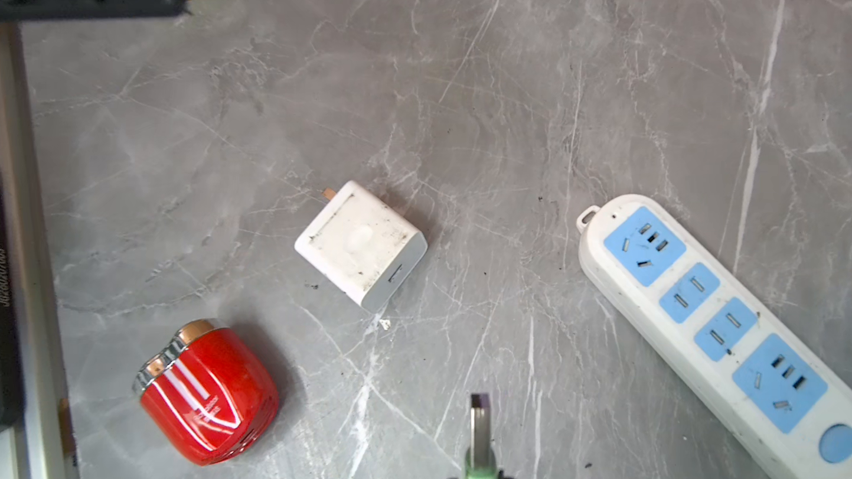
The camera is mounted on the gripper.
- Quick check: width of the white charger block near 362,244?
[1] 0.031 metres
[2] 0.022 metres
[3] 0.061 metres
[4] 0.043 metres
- 3
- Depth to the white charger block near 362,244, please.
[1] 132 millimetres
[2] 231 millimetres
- 2
